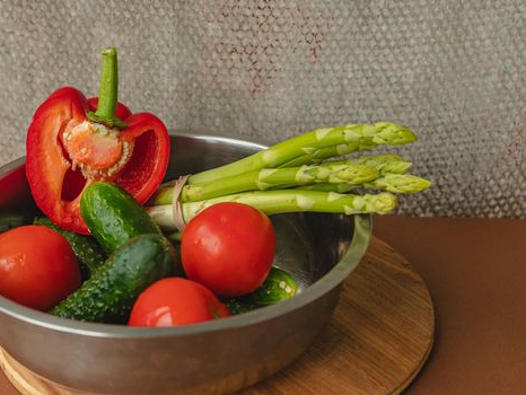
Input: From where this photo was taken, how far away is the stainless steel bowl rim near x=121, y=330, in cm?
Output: 61.6 cm
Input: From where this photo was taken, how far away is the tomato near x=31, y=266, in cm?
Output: 70.6 cm
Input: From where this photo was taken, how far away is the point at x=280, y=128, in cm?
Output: 89.8 cm
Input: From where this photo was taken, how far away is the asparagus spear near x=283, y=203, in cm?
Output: 75.9 cm
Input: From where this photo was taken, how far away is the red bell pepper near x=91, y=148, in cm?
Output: 76.8 cm
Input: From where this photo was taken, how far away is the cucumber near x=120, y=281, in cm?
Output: 67.6 cm
